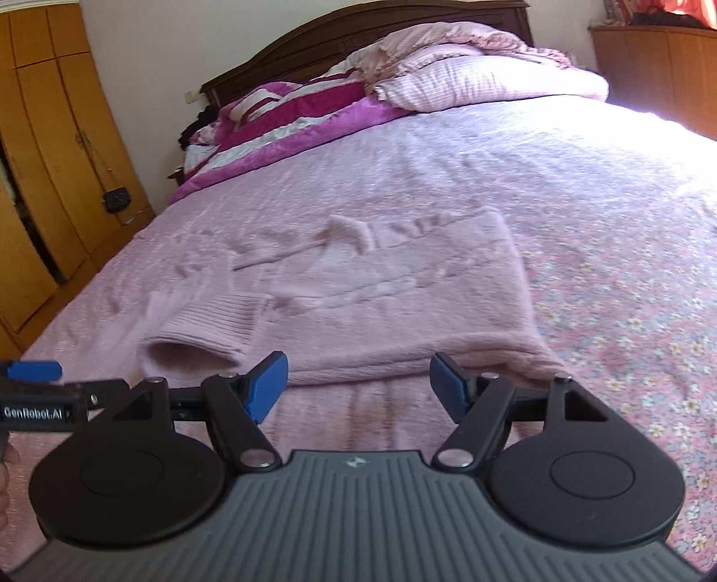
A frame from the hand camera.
pixel x=381, y=141 behind pixel x=282, y=266 (depth):
48 cm
pixel x=211, y=86 camera range:
185 cm
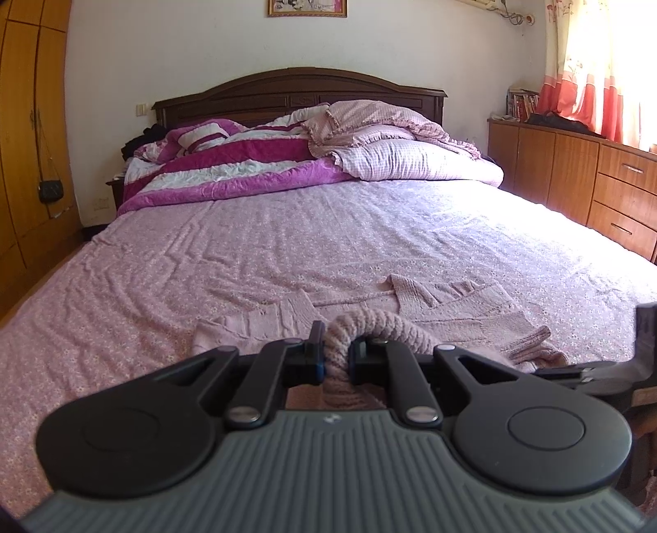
pixel x=490, y=26 behind pixel x=400, y=108 (depth):
42 cm
pixel x=314, y=305 camera range:
46 cm
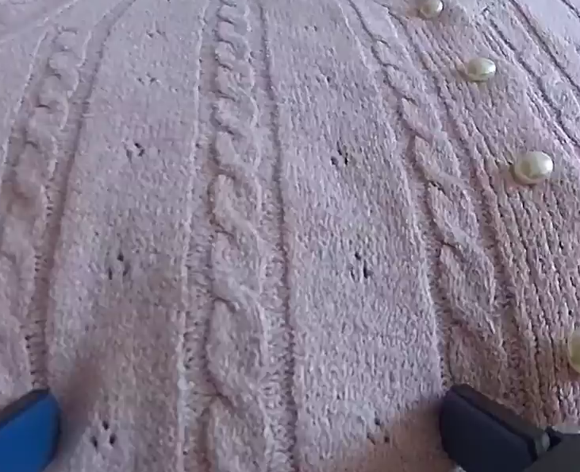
pixel x=309, y=205 camera range:
18 cm
